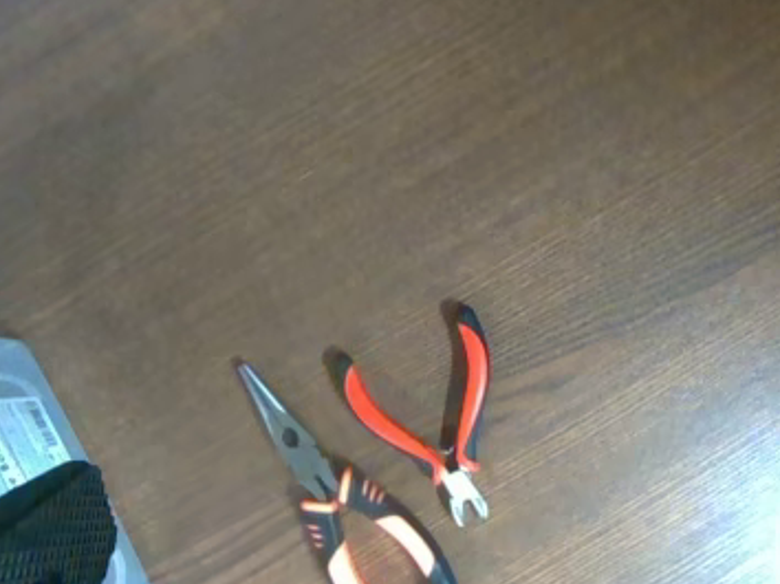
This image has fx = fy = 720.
The straight-line distance between the gripper tips and the sticker is 0.304 m.
